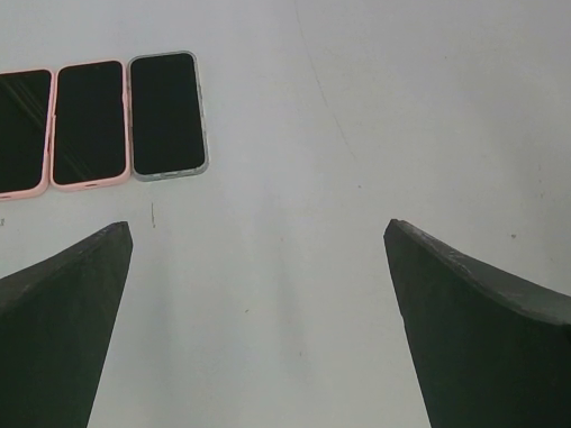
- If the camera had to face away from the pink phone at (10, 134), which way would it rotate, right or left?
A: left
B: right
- B
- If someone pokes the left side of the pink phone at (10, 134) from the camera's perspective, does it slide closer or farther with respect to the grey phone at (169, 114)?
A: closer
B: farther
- A
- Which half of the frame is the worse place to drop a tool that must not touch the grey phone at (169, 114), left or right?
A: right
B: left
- B
